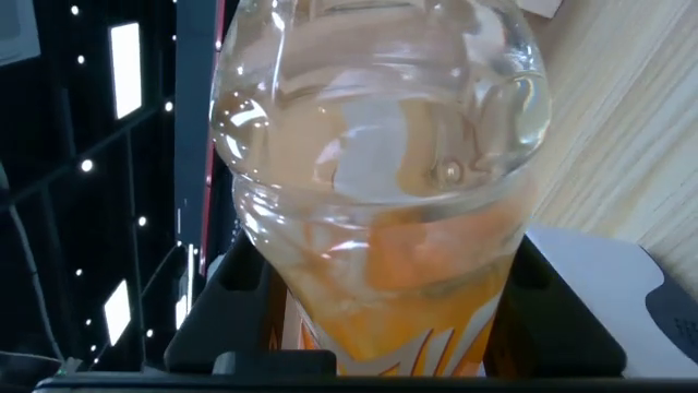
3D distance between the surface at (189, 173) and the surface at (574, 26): 2.0m
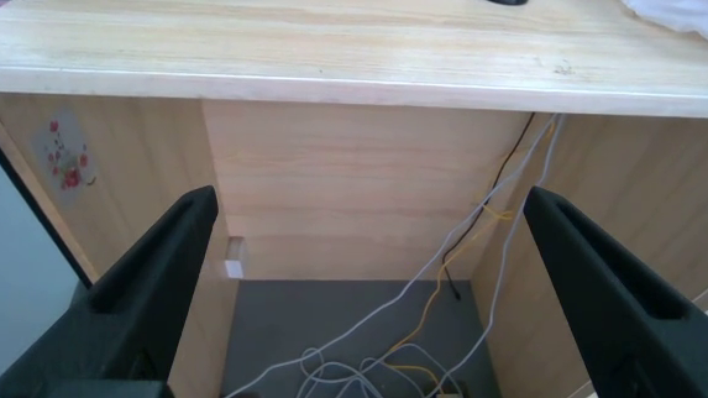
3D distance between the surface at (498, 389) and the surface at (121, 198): 1.0m
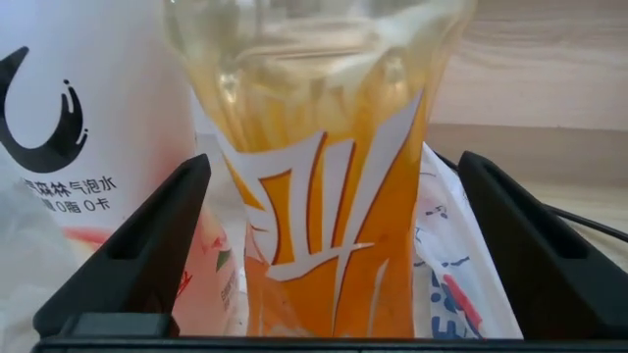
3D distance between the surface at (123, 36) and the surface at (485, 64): 0.4m
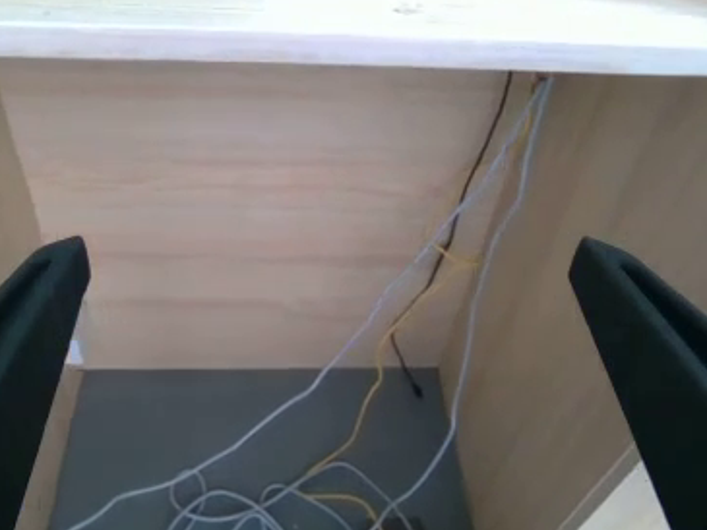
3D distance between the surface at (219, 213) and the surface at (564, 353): 0.6m
